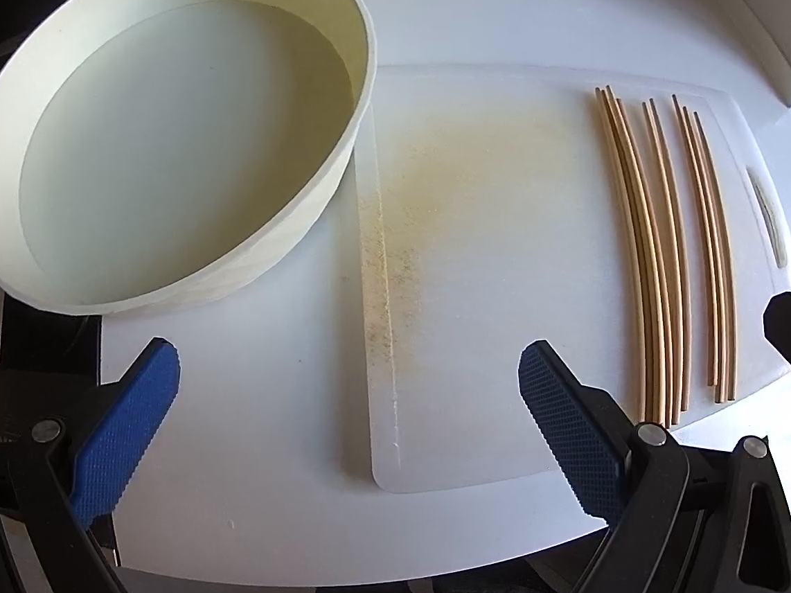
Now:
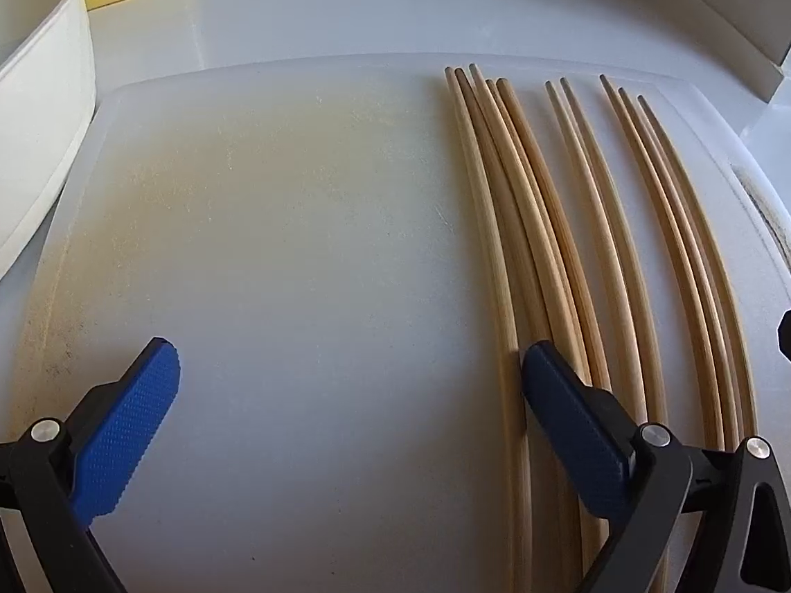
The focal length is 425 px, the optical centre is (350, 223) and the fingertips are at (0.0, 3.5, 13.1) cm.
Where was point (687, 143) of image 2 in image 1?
[719, 148]
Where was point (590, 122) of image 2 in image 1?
[665, 136]
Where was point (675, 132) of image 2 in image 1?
[713, 140]
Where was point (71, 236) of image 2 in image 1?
[381, 192]
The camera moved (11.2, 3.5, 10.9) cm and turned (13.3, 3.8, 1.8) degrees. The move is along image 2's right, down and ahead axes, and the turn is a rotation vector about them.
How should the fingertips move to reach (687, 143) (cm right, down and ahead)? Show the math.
Match in image 1: (719, 148)
Lens distortion: too large to triangulate
Estimated depth ≈ 18.2 cm
Right of the camera ≈ 19.1 cm
Down from the camera ≈ -4.6 cm
From the fingertips = (right, down, depth) − fingertips = (19.1, -4.6, 18.2) − (0.0, 3.5, 13.1) = (19.1, -8.1, 5.1) cm
Between the fingers? no
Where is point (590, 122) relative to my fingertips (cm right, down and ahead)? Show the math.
Match in image 1: (665, 136)
Lens distortion: too large to triangulate
Estimated depth ≈ 18.3 cm
Right of the camera ≈ 11.9 cm
Down from the camera ≈ -5.0 cm
From the fingertips = (right, down, depth) − fingertips = (11.9, -5.0, 18.3) − (0.0, 3.5, 13.1) = (11.9, -8.5, 5.2) cm
Between the fingers? no
